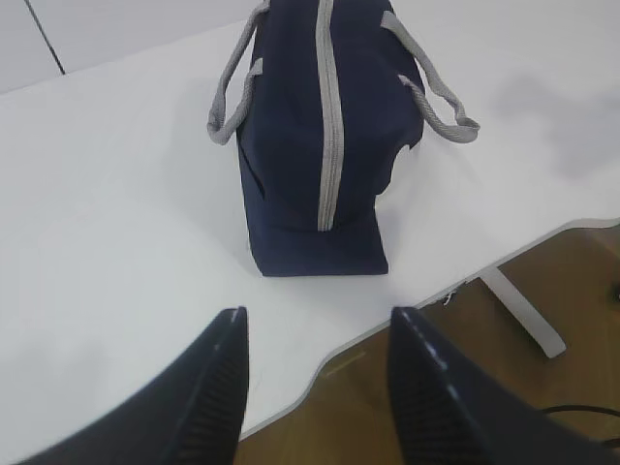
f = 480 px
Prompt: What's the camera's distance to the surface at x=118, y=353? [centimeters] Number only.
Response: 45.9

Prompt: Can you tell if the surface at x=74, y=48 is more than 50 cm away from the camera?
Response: Yes.

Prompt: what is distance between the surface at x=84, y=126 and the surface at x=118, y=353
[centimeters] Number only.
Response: 32.8

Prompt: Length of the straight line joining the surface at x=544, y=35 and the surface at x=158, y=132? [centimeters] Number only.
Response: 58.3

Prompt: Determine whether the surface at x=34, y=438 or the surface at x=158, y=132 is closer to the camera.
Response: surface at x=34, y=438

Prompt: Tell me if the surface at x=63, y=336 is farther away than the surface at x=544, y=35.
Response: No.

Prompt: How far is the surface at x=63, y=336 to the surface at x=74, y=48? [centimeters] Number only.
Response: 44.9

